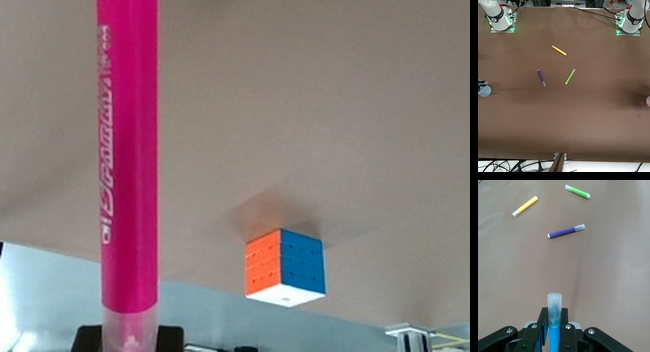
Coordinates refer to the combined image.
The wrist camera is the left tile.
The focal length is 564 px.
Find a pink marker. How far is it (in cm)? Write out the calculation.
Pixel: (129, 126)
Opposite edges: (100, 197), (156, 196)
Size in pixels = sqrt((156 - 100)^2 + (197 - 196)^2) = 56 px
Actual size ≈ 1.4 cm
Depth = focal length * actual size / size in pixels = 564 * 1.4 / 56 = 14.1 cm
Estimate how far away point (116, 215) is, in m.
0.136
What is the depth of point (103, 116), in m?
0.131
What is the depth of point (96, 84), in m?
0.377
